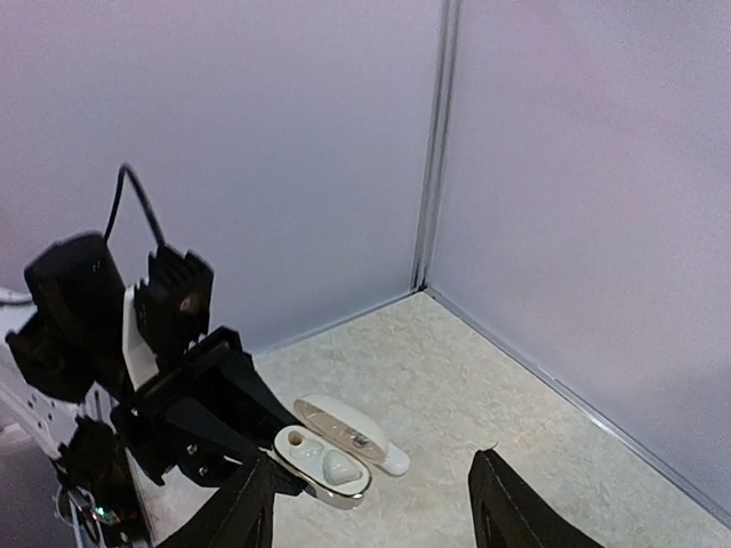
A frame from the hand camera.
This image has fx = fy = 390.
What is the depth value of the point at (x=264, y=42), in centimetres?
Looks like 49.5 cm.
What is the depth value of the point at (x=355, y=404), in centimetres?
Looks like 63.6 cm.
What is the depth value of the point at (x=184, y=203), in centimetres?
Looks like 54.6 cm.
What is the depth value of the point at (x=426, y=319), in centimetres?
Looks like 83.9 cm.
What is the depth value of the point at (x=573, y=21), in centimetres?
Looks like 46.3 cm.
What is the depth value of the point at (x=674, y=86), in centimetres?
Looks like 37.6 cm.
